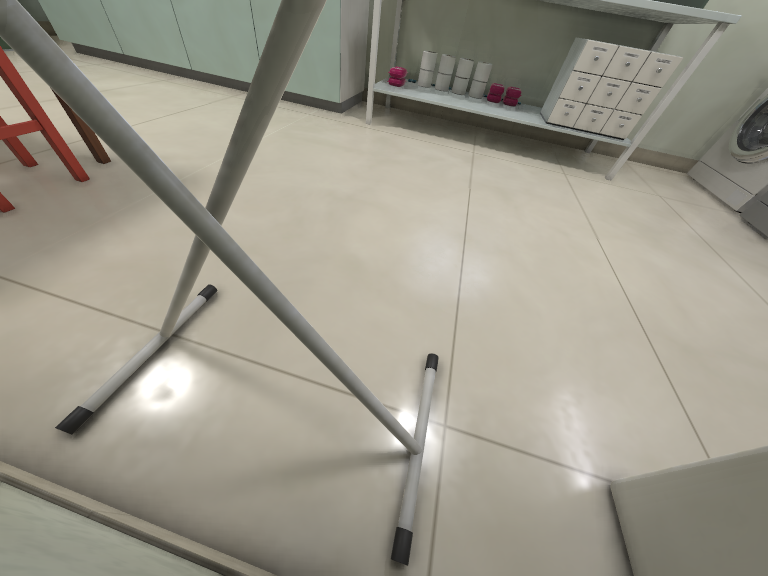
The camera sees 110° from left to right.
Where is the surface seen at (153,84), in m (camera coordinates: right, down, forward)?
(-1.671, -1.476, 1.951)

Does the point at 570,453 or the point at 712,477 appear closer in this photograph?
the point at 712,477

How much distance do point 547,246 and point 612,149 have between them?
178.4 centimetres

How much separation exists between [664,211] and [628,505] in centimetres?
178.5

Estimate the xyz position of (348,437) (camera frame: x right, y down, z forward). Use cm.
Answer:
(-7.2, 30.3, 54.5)

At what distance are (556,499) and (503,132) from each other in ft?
8.329

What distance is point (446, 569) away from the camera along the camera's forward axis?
0.433m

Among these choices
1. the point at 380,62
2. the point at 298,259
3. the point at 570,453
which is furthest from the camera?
the point at 380,62

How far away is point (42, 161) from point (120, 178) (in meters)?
0.335

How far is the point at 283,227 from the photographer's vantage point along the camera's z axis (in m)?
0.992

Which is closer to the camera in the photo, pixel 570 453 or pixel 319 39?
pixel 570 453

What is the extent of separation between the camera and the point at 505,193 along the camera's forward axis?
56.73 inches

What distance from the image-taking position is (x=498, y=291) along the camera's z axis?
0.902 metres

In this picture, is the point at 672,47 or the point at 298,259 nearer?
the point at 298,259

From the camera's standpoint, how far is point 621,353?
0.787 metres

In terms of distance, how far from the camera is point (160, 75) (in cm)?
213.0

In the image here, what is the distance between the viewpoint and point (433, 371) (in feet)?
2.113

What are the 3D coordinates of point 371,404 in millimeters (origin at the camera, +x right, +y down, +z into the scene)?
(-19, 179, 413)

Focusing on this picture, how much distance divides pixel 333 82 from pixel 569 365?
2160 millimetres

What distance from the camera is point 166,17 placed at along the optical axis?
1863 millimetres

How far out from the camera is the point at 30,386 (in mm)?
535

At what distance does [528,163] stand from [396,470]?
6.567 feet

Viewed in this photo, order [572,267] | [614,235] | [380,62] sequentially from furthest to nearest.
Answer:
[380,62] → [614,235] → [572,267]
